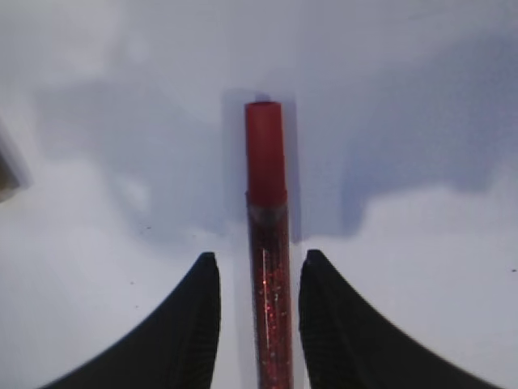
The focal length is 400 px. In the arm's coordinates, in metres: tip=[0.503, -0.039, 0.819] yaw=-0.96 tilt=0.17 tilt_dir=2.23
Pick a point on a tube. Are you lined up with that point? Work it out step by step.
Tube: at (266, 162)
Where the gripper would land: (263, 235)
Gap right in the picture ≈ 0.001 m
Gap up in the picture ≈ 0.025 m
Picture right, in the arm's axes = (cos(yaw), sin(yaw)) = (cos(-0.96), sin(-0.96)) = (0.574, -0.819)
Picture up, in the arm's axes = (-sin(yaw), cos(yaw)) = (0.819, 0.574)
Move = gap right × picture right + gap up × picture up = 0.001 × (0.574, -0.819) + 0.025 × (0.819, 0.574) = (0.021, 0.014) m
New position = tip + move = (0.503, -0.039) + (0.021, 0.014) = (0.524, -0.025) m
Length of the move = √(0.021² + 0.014²) = 0.025 m
Lined up (within 0.02 m)? 0.025 ≥ 0.02, so no
